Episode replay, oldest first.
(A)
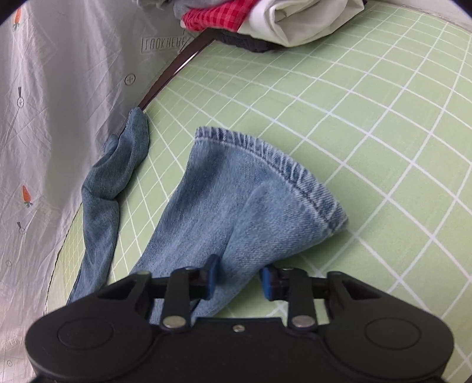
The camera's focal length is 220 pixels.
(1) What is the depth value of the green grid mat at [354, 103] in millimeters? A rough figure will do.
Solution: 177 millimeters.
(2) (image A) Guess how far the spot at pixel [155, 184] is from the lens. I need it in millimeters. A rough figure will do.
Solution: 303 millimeters.
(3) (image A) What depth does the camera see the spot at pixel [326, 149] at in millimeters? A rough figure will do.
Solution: 178 millimeters.
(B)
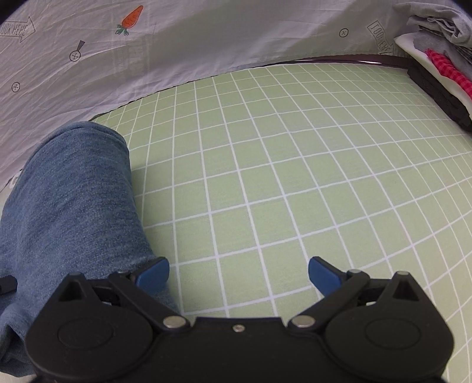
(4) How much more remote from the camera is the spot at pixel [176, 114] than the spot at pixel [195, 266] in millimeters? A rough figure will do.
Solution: 137 millimeters.
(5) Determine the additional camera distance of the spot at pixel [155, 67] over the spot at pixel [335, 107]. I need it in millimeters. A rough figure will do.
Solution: 75 millimeters.
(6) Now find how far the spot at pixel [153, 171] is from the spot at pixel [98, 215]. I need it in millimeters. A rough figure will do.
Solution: 118 millimeters.
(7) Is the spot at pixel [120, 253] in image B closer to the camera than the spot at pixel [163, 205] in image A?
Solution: Yes.
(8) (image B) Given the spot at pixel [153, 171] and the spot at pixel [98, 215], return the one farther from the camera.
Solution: The spot at pixel [153, 171].
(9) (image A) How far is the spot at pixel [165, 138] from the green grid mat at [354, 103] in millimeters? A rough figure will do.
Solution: 288 millimeters.
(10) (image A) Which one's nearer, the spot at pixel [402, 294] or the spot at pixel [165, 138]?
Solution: The spot at pixel [402, 294].
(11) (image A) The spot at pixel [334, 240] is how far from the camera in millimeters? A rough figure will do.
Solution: 148 millimeters.
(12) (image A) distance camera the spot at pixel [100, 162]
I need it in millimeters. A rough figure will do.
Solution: 322 millimeters.
